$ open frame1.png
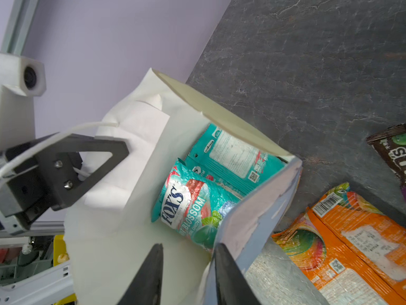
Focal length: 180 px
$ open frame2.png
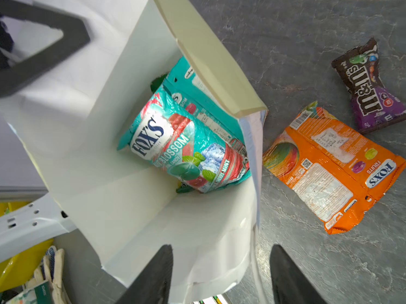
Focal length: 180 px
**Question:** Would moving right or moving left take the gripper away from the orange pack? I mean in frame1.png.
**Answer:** left

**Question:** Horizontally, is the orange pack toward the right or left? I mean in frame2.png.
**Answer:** right

